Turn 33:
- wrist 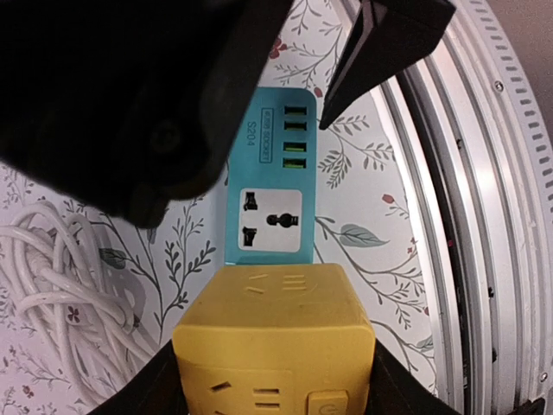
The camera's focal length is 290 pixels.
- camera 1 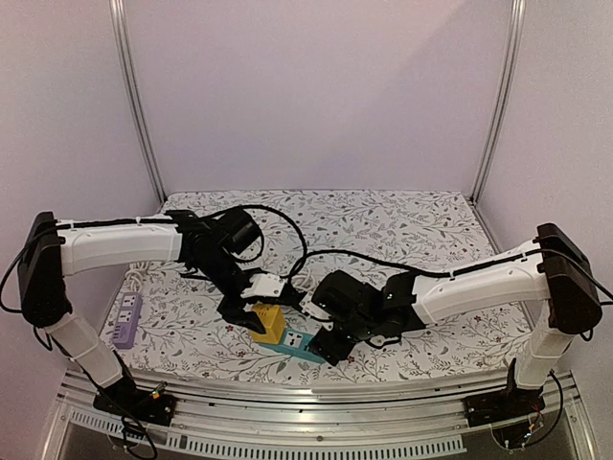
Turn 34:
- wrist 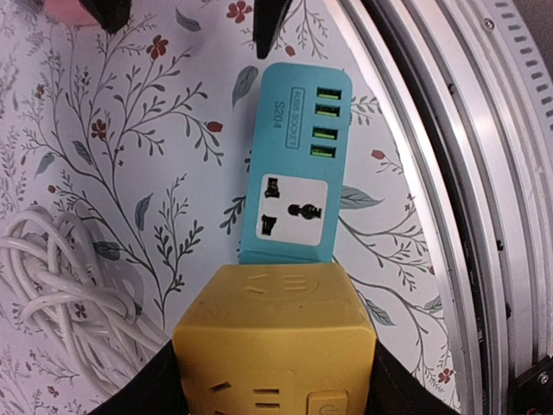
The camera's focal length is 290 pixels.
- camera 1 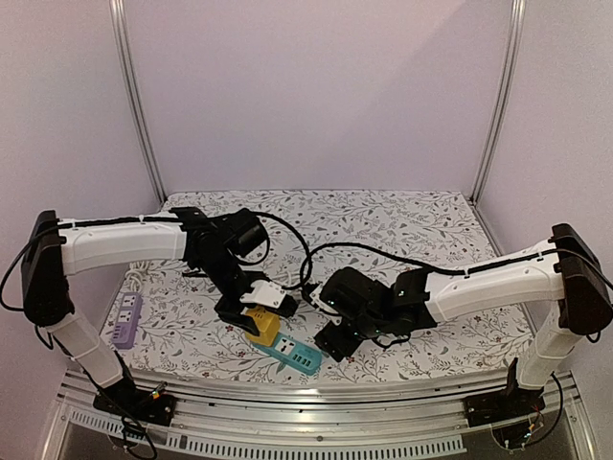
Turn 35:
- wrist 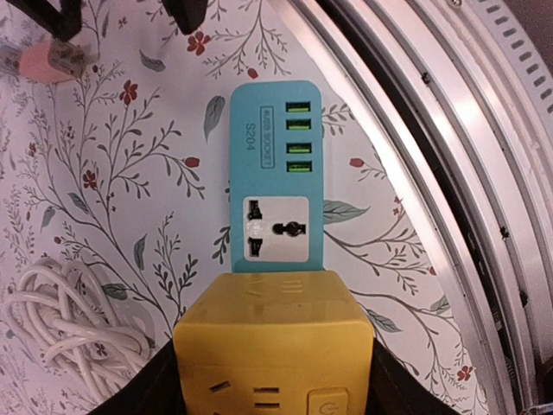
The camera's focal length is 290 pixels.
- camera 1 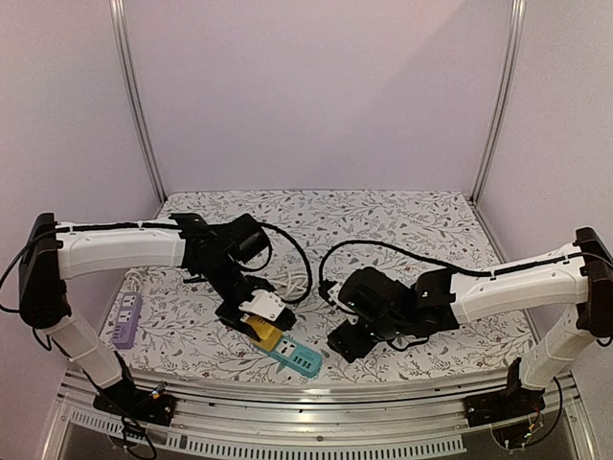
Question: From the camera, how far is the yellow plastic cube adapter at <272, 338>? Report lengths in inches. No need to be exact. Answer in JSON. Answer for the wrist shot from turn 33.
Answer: {"estimate_in": 3}

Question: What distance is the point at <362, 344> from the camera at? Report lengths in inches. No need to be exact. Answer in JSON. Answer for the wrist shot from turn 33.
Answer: {"estimate_in": 3}

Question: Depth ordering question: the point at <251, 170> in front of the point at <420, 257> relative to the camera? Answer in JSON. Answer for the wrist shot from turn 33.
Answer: {"estimate": true}

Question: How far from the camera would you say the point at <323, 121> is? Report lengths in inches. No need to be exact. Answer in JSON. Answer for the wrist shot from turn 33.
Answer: {"estimate_in": 5}

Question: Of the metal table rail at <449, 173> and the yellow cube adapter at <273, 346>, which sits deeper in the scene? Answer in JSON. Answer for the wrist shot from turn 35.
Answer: {"estimate": "metal table rail"}

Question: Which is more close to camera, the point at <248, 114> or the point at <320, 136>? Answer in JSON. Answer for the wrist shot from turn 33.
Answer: {"estimate": "point at <248, 114>"}

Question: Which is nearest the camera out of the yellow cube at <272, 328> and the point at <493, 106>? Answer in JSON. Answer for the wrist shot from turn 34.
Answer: {"estimate": "yellow cube at <272, 328>"}

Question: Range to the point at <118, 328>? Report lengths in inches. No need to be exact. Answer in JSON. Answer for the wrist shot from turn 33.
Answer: {"estimate_in": 7}

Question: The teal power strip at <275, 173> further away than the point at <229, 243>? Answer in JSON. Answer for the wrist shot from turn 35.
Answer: {"estimate": false}

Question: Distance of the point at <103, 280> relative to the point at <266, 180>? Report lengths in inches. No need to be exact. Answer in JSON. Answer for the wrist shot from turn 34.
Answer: {"estimate_in": 6}

